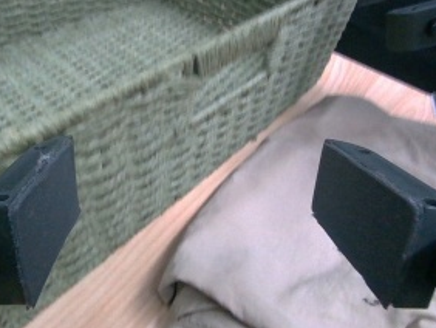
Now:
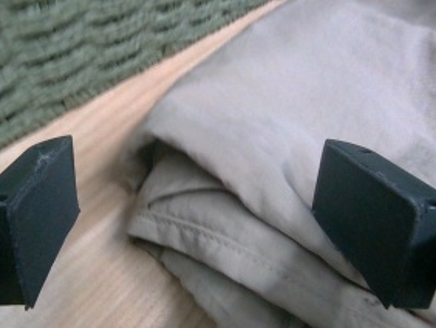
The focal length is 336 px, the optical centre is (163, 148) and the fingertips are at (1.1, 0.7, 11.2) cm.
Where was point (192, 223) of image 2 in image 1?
out of view
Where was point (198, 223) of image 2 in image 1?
out of view
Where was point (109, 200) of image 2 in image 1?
[149, 311]
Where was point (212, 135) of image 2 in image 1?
[212, 270]
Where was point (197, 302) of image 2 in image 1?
out of view
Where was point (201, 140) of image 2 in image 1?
[206, 278]
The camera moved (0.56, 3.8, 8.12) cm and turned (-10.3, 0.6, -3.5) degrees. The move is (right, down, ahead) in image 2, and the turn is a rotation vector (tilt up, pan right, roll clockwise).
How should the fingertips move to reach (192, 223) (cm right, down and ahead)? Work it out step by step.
Match in image 1: out of view, so can't triangulate
Estimated depth ≈ 9.6 cm
Right of the camera = (x - centre x) × depth / focal length = (192 - 163) × 9.6 / 336 = 0.8 cm
Down from the camera = (y - centre y) × depth / focal length = (223 - 148) × 9.6 / 336 = 2.1 cm
From the fingertips = (right, down, depth) - fingertips = (0.8, 2.1, 9.6) - (1.1, 0.7, 11.2) = (-0.3, 1.4, -1.6) cm
Between the fingers? yes
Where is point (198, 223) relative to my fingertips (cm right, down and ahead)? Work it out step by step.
Match in image 1: out of view, so can't triangulate
Estimated depth ≈ 9.6 cm
Right of the camera = (x - centre x) × depth / focal length = (198 - 163) × 9.6 / 336 = 1.0 cm
Down from the camera = (y - centre y) × depth / focal length = (223 - 148) × 9.6 / 336 = 2.1 cm
From the fingertips = (right, down, depth) - fingertips = (1.0, 2.1, 9.6) - (1.1, 0.7, 11.2) = (-0.1, 1.4, -1.6) cm
Between the fingers? yes
